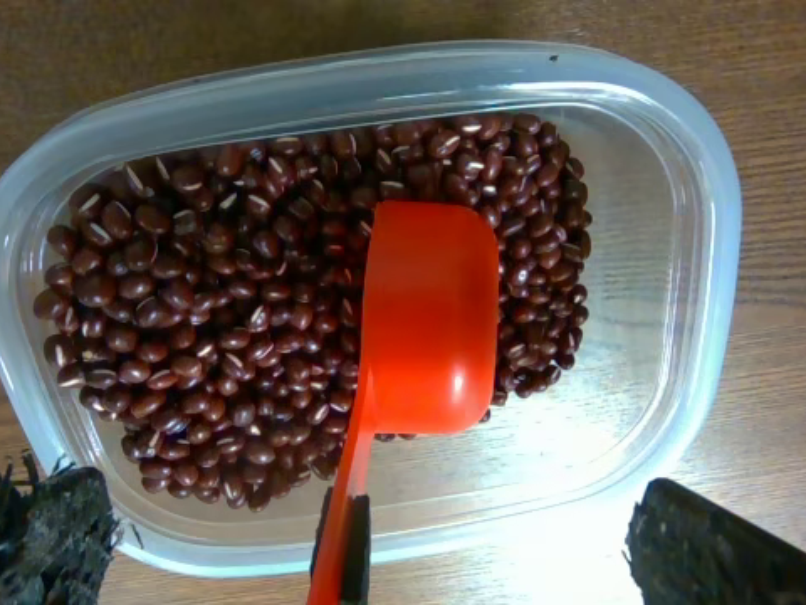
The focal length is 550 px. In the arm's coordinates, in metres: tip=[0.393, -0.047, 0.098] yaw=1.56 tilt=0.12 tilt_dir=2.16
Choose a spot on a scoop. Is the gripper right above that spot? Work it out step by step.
Scoop: pixel (427, 362)
Going straight down, the gripper lands at: (366, 405)
Offset right in the picture ≈ 0.014 m
Offset up in the picture ≈ 0.011 m
Picture right, in the arm's axes = (cos(yaw), sin(yaw)) = (cos(1.56), sin(1.56)) = (0.011, 1.000)
Picture up, in the arm's axes = (-sin(yaw), cos(yaw)) = (-1.000, 0.011)
Move = offset right · picture right + offset up · picture up = 0.014 · (0.011, 1.000) + 0.011 · (-1.000, 0.011) = (-0.011, 0.014) m
Target = tip + move = (0.393, -0.047) + (-0.011, 0.014) = (0.382, -0.033) m
Length of the move = √((-0.011)² + 0.014²) = 0.018 m
Lined up (within 0.02 m)? 0.018 < 0.02, so yes
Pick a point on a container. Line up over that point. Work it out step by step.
Container: pixel (554, 464)
Going straight down, the gripper lands at: (366, 405)
Offset right in the picture ≈ 0.085 m
Offset up in the picture ≈ -0.080 m
Picture right, in the arm's axes = (cos(yaw), sin(yaw)) = (cos(1.56), sin(1.56)) = (0.011, 1.000)
Picture up, in the arm's axes = (-sin(yaw), cos(yaw)) = (-1.000, 0.011)
Move = offset right · picture right + offset up · picture up = 0.085 · (0.011, 1.000) + (-0.080) · (-1.000, 0.011) = (0.081, 0.084) m
Target = tip + move = (0.393, -0.047) + (0.081, 0.084) = (0.474, 0.037) m
Length of the move = √(0.081² + 0.084²) = 0.117 m
Lined up before the move (within 0.02 m)? 0.117 ≥ 0.02, so no
